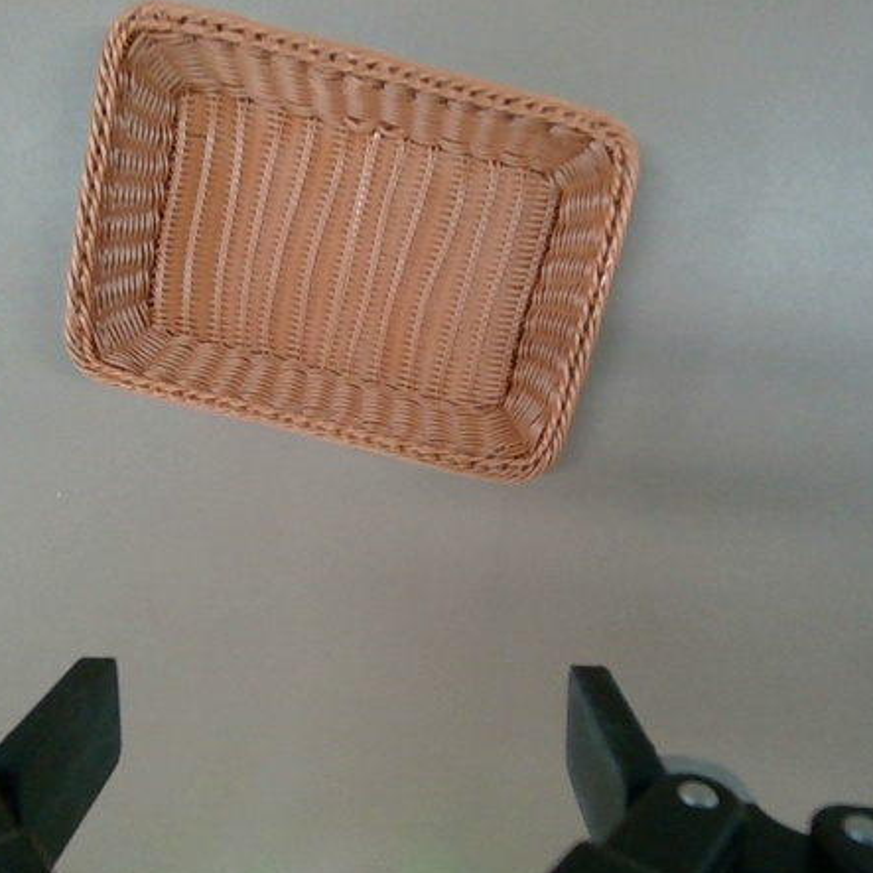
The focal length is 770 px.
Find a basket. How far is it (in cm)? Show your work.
Pixel: (343, 243)
Opposite edges: (86, 179), (602, 307)
Size in the image = √((602 - 86)² + (307 - 179)²) = 532 px
Real size ≈ 34.5 cm
Depth = focal length × real size / size in the image = 770 × 34.5 / 532 = 49.9 cm
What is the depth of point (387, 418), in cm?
54.6
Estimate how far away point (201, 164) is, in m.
0.539
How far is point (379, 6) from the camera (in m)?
0.517
